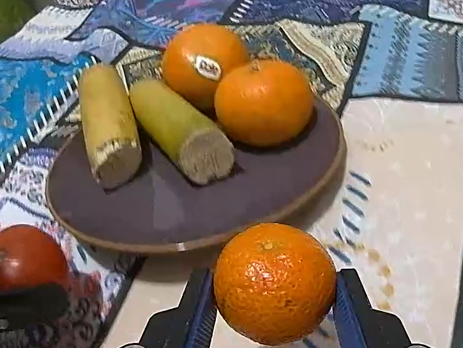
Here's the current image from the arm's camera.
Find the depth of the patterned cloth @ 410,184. About 21.6 cm
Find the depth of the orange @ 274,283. About 10.7 cm
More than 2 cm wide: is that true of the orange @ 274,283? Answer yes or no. Yes
